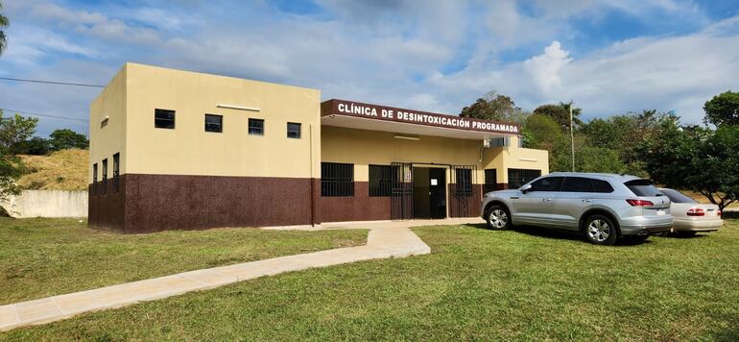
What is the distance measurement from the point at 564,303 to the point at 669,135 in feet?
65.4

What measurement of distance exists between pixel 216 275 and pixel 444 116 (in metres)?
12.3

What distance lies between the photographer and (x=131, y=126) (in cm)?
1323

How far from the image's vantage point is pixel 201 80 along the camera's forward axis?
1423cm

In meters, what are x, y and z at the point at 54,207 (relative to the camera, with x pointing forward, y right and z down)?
(26.64, -16.56, 1.94)

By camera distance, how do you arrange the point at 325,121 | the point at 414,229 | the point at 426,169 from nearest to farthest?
the point at 414,229, the point at 325,121, the point at 426,169

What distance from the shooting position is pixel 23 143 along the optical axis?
38438mm

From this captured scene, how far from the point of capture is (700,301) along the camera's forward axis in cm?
570

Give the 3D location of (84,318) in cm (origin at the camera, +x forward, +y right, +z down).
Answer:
(542, -304, 158)

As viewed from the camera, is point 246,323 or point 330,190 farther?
point 330,190

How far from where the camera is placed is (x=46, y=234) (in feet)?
47.1

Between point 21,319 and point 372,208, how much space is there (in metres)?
13.6

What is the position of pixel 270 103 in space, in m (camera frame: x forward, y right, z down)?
(15.23, -2.98, -2.03)

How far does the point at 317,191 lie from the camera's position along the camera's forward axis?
15.9 meters

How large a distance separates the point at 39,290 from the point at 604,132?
49.4 metres

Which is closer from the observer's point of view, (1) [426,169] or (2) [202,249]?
(2) [202,249]

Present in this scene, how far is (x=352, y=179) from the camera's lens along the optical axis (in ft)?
59.4

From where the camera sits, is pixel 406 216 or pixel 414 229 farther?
pixel 406 216

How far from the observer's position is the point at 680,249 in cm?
1012

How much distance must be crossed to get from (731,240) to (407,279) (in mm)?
9579

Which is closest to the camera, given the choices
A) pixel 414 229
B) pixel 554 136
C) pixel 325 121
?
pixel 414 229

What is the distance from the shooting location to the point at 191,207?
13961 millimetres

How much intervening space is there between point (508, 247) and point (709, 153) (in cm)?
1552
